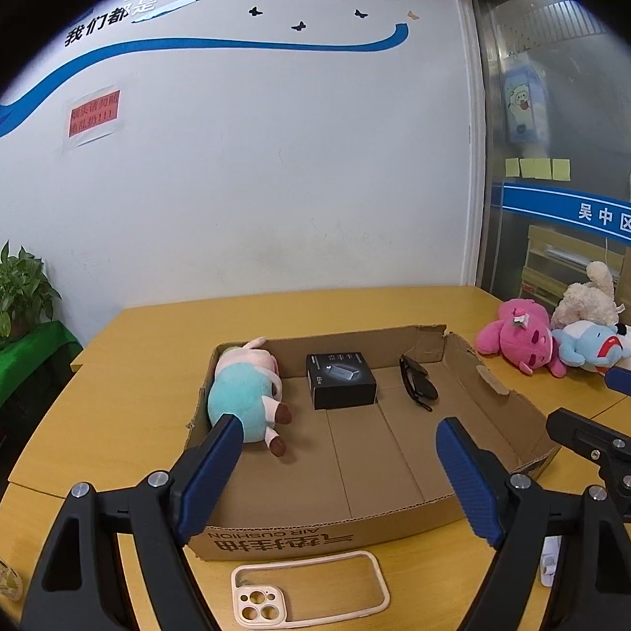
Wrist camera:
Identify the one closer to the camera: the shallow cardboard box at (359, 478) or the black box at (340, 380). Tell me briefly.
Should be the shallow cardboard box.
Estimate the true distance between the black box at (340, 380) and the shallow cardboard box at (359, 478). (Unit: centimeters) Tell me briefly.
Around 16.1 cm, point to point.
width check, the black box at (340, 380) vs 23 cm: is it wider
no
